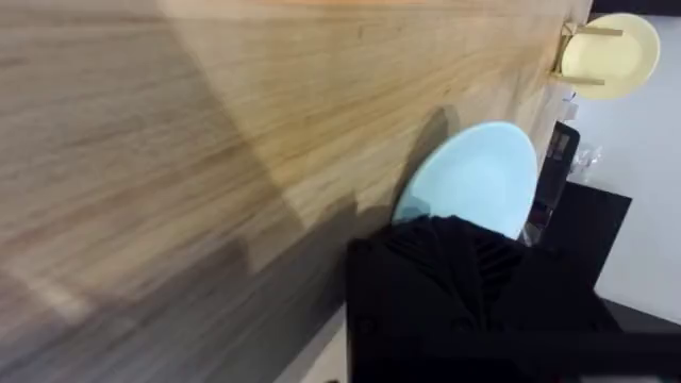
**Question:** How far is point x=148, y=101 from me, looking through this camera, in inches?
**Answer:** roughly 3 in

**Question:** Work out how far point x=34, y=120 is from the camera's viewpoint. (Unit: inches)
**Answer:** roughly 2 in

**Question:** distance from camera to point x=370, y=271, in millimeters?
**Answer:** roughly 147 mm

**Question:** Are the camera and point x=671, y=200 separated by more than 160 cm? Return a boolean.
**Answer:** true

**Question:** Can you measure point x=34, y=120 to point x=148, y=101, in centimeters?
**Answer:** roughly 2 cm

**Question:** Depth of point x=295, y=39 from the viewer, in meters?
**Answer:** roughly 0.10 m

